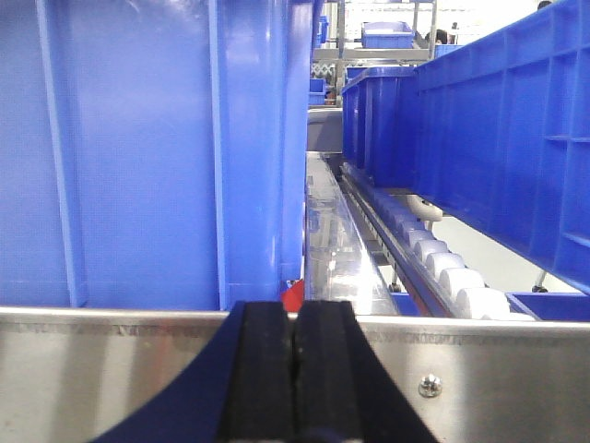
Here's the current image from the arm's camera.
* **the surface at (236, 57) / the surface at (268, 184) distance:** 60 millimetres
* **depth at the surface at (236, 57):** 196 millimetres
* **distant one of the surface at (17, 230), the surface at (511, 323):** the surface at (17, 230)
* **straight-line distance the surface at (112, 391) to the surface at (511, 323):** 176 millimetres
* **viewer distance to the surface at (268, 184):** 219 millimetres
* **depth of the surface at (459, 413):** 197 millimetres
